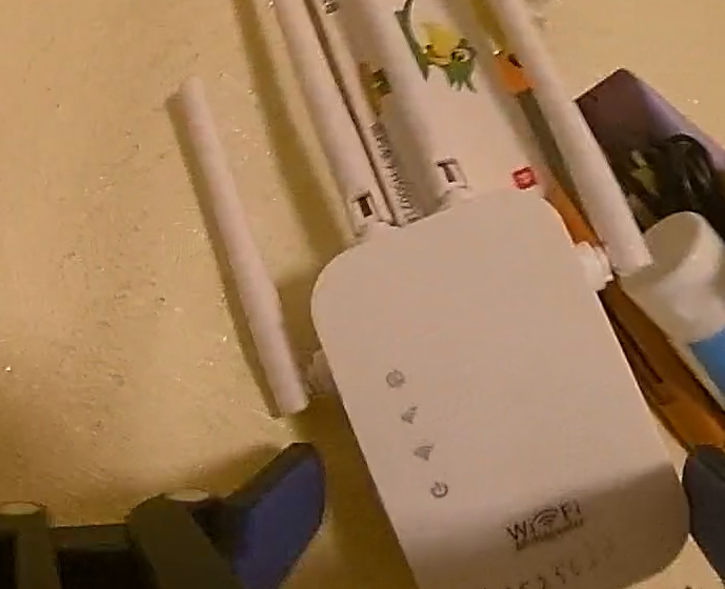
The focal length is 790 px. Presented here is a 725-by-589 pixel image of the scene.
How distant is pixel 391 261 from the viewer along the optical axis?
0.517 feet

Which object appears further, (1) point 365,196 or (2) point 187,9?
(2) point 187,9

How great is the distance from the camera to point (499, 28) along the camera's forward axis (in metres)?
0.194

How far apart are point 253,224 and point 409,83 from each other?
5.3cm

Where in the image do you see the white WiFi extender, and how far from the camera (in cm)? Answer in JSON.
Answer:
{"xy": [498, 410], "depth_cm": 14.5}

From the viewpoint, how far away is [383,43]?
0.650 ft

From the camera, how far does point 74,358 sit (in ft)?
0.564

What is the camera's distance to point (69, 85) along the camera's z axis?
0.196 m

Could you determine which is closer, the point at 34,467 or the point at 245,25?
the point at 34,467

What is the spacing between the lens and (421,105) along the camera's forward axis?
0.191 m

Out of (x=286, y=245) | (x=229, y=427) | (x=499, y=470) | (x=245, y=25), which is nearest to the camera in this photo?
(x=499, y=470)

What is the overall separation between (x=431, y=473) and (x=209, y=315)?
0.070 m

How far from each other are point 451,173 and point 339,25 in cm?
5.5

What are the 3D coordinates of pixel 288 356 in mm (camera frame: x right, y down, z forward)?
(-18, 14, 184)

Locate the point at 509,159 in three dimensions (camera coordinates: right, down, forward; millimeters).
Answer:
(35, -33, 185)

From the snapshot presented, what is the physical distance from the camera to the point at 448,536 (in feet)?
0.463

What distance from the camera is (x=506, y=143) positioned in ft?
0.612
